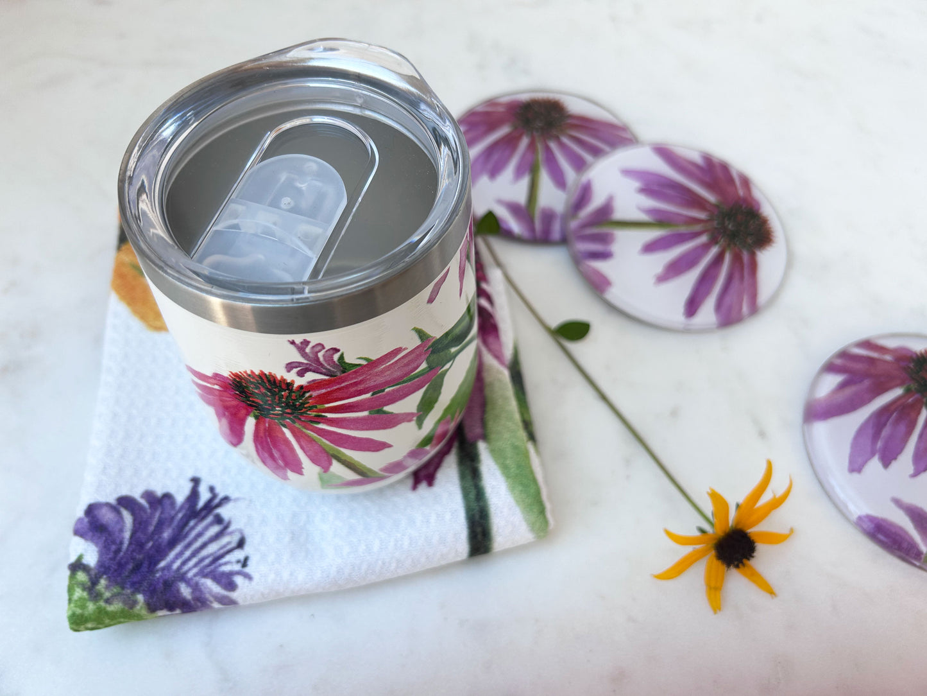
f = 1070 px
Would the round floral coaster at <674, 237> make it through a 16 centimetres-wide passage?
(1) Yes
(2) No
1
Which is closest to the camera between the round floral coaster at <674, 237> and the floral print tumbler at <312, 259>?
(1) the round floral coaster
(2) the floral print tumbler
2
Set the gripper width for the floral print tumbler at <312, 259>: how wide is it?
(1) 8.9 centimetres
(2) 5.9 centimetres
1
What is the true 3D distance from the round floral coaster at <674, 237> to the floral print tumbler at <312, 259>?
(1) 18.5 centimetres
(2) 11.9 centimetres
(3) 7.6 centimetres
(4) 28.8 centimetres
1
